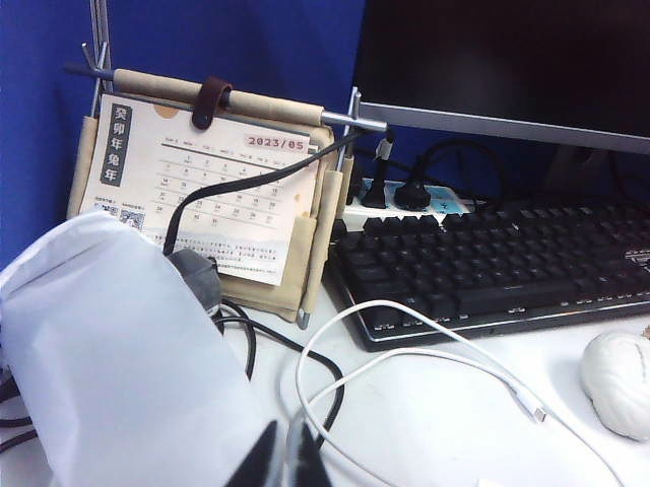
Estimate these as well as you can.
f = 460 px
**Question:** Determine whether the white bag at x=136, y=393 is within 300 mm of the end-effector fingertips.
**Answer:** Yes.

